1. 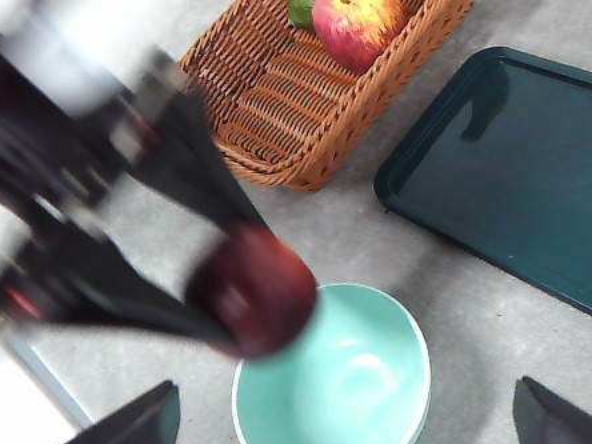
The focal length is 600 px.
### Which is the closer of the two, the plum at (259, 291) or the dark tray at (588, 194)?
the plum

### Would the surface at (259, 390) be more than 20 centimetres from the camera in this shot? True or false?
true

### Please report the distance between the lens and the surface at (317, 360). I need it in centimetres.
38.8 centimetres

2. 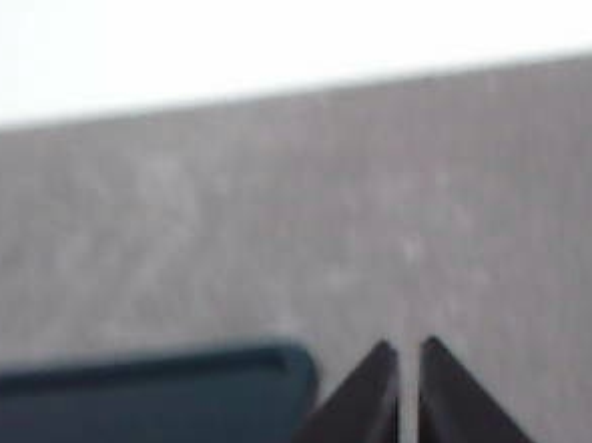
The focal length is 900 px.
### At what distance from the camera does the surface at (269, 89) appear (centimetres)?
76.2 centimetres

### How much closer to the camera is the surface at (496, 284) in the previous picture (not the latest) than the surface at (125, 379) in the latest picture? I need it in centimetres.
7.4 centimetres

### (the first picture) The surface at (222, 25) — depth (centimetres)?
56.0 centimetres

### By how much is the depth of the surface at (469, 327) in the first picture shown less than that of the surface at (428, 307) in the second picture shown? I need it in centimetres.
8.1 centimetres

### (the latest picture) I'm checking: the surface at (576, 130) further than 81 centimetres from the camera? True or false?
false

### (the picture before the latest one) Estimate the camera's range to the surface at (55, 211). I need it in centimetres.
21.7 centimetres

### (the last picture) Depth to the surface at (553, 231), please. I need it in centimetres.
49.1 centimetres

